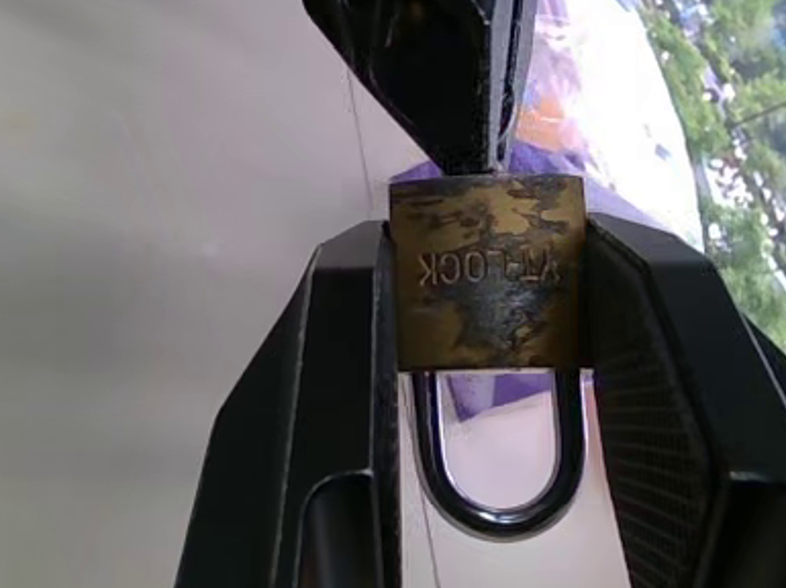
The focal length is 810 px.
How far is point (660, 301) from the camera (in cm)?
7.2
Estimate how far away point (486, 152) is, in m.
0.096
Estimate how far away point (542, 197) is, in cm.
9.4
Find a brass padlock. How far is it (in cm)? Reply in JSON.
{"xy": [486, 274], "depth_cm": 9.4}
